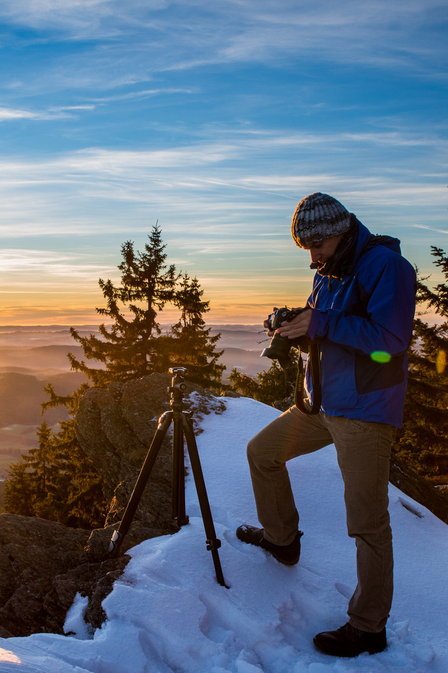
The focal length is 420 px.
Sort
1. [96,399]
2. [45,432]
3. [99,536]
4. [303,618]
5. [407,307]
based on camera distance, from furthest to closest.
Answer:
[45,432]
[96,399]
[99,536]
[303,618]
[407,307]

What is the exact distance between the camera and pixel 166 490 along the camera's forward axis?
4953 millimetres

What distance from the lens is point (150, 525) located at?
4.23 metres

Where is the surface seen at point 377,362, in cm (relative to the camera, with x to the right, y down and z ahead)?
(100, 17, 276)

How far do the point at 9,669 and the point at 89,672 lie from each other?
539mm

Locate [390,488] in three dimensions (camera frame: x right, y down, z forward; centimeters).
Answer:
(235, 214, 598)

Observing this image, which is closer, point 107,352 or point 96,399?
point 96,399

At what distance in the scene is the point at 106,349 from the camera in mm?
26875

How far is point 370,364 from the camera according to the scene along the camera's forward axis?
2777 millimetres

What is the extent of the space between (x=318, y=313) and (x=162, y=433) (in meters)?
1.57

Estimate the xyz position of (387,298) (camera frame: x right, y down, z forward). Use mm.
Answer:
(993, -228, 2572)

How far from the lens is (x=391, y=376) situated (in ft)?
9.06

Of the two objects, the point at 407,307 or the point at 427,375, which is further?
the point at 427,375

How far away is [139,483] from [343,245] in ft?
7.80

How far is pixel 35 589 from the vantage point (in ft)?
12.0

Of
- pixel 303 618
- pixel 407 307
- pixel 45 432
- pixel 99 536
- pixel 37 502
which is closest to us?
pixel 407 307

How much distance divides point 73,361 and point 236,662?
87.7 ft

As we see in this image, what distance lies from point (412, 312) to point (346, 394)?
668 millimetres

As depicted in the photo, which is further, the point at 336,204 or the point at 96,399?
the point at 96,399

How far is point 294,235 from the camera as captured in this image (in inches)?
119

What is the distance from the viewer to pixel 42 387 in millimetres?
26391

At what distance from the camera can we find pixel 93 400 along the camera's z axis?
7488 mm

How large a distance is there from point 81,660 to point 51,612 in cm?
99
